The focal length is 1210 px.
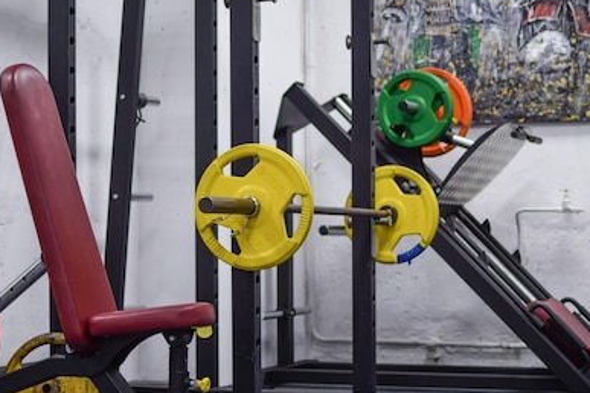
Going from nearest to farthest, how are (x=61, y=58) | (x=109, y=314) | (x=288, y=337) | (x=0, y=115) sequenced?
(x=109, y=314) → (x=61, y=58) → (x=0, y=115) → (x=288, y=337)

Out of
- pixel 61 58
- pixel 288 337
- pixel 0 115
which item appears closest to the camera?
pixel 61 58

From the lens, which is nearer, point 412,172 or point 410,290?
point 412,172

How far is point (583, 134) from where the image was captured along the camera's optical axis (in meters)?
5.97

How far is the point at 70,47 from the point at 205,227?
80 cm

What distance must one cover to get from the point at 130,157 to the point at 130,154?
0.04 ft

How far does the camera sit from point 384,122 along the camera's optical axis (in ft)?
17.1

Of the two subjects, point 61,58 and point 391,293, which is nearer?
point 61,58

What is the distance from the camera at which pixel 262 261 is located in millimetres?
3516

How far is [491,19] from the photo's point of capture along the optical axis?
6.10 m

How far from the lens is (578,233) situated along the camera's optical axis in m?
5.96

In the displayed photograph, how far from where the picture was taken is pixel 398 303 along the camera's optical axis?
6247 millimetres

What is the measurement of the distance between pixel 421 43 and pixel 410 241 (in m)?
1.02

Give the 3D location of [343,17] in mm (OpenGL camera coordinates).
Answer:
(260, 956, -6447)

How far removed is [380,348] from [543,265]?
945 mm

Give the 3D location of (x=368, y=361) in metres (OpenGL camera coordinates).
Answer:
(0.28, -0.63, -4.58)

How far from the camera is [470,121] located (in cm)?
560

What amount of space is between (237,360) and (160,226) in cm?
187

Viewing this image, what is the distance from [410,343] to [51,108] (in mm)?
3188

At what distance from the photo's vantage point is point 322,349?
6.42 metres

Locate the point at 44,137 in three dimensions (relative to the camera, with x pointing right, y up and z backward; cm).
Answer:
(-71, 17, -341)

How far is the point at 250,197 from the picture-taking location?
11.7 ft

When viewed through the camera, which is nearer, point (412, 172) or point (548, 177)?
point (412, 172)
